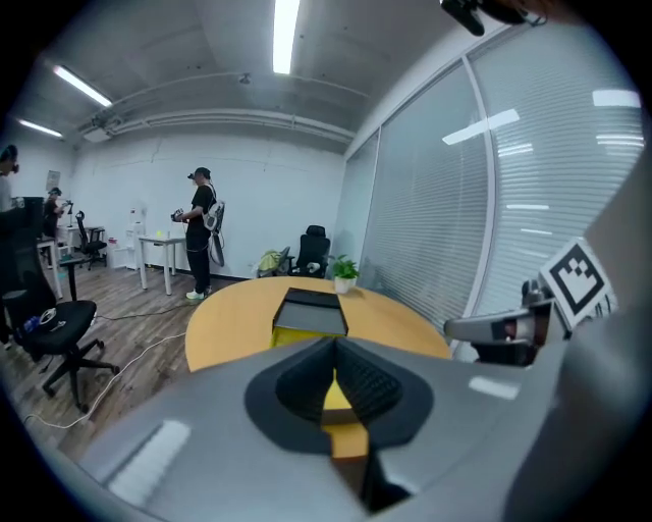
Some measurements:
Which is closer: the point at column 277, row 294, the point at column 423, row 208? Reply in plain English.
Should be the point at column 277, row 294.
Is the point at column 396, row 159 more remote from the camera than the point at column 280, row 217?
no
Could you check which is nearer to the camera, the point at column 253, row 179 or the point at column 416, row 243? Reply in plain English.
The point at column 416, row 243, it seems.
Estimate the distance that separates the point at column 368, row 158 and the point at column 396, row 159. Reply in plain English.
Somewhere around 0.638m.
distance from the point at column 253, row 179 to the point at column 416, row 243? Reply in plain English.
Looks like 2.625m.
